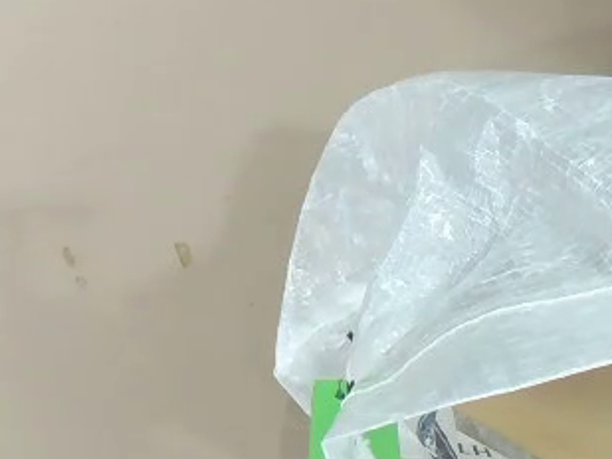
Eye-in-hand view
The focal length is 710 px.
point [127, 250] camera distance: 36.6 centimetres
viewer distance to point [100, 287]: 36.3 centimetres
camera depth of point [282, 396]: 37.2 centimetres
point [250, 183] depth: 37.7 centimetres
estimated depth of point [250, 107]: 38.0 centimetres
